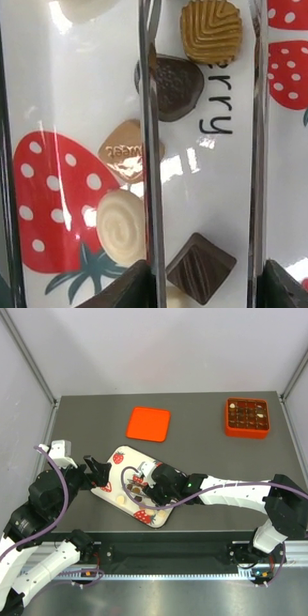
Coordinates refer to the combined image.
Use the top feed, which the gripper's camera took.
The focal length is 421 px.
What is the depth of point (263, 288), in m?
0.14
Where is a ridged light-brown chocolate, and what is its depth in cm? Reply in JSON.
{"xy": [211, 28], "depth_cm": 18.5}
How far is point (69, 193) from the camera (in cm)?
20.9
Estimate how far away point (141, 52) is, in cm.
19.8
